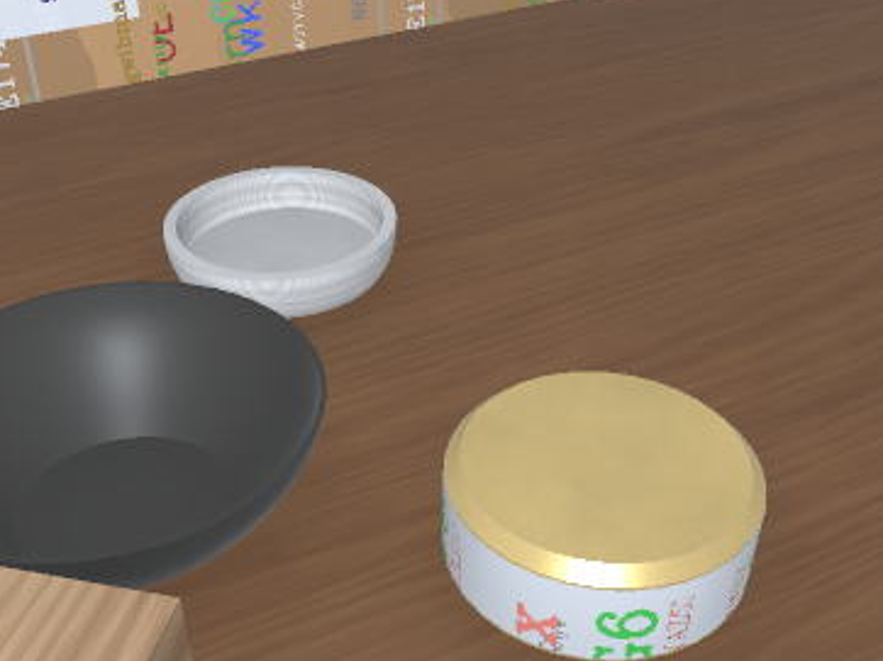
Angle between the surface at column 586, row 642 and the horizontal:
90°
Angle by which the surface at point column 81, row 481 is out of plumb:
90°
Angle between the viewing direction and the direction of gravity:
56°
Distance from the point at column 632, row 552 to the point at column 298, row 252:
219 millimeters
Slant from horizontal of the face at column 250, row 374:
54°
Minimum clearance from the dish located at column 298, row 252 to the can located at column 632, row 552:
101 millimeters
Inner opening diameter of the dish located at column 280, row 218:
79 millimeters
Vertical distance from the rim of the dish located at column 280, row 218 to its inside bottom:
15 millimeters
